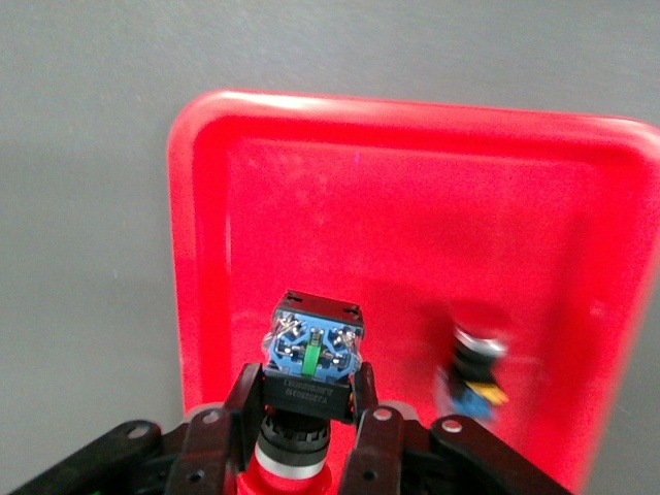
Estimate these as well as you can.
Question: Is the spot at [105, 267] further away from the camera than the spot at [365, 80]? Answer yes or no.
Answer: yes

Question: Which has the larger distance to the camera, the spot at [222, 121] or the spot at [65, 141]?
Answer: the spot at [65, 141]

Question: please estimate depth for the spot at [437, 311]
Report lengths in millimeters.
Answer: 254 mm

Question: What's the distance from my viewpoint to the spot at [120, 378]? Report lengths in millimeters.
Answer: 289 mm

